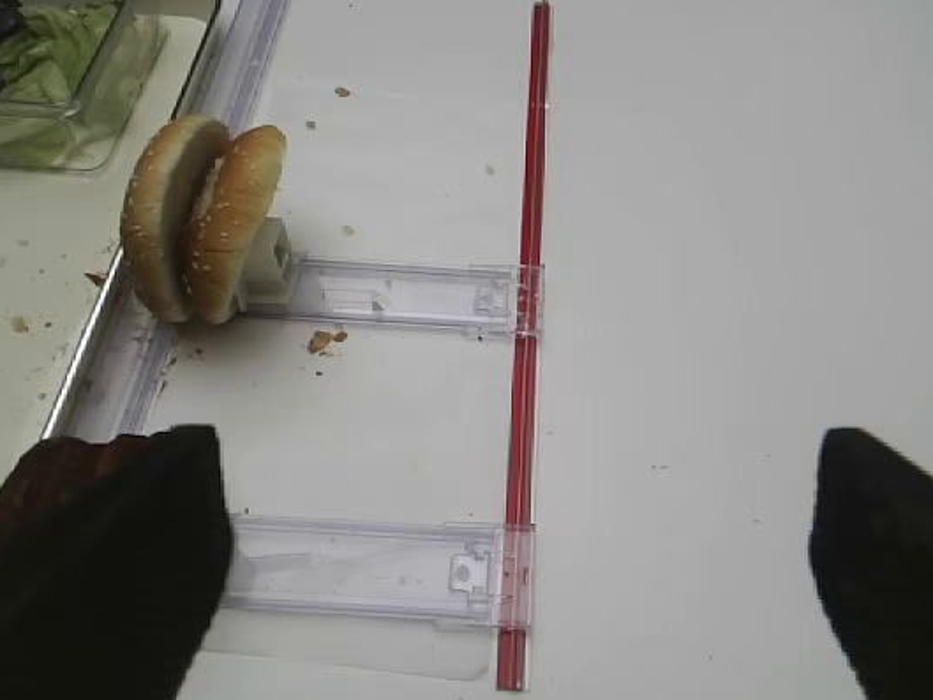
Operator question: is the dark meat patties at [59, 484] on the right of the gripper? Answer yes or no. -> no
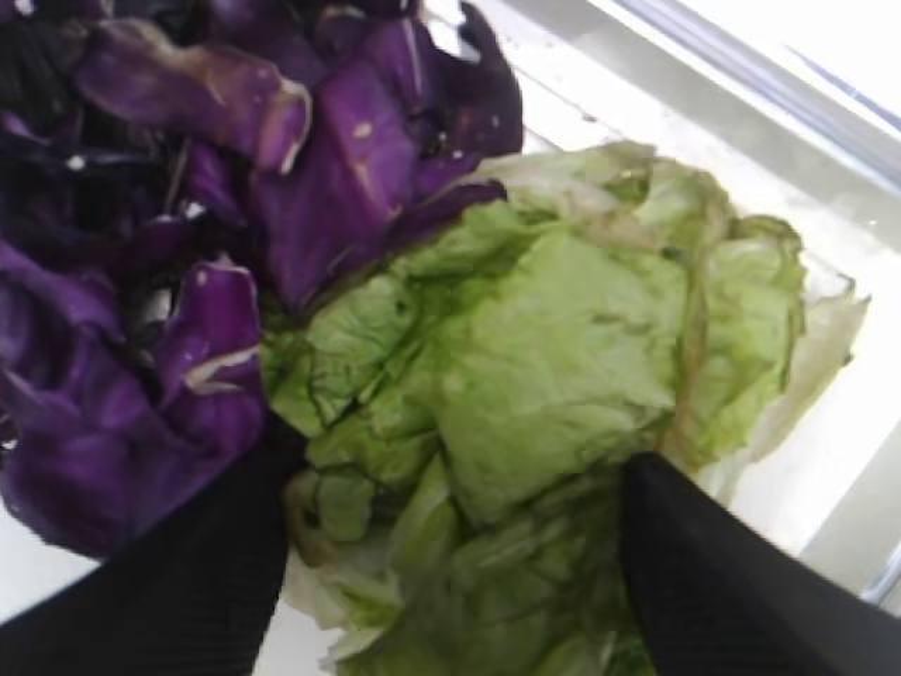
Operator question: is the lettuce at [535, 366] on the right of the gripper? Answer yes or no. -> yes
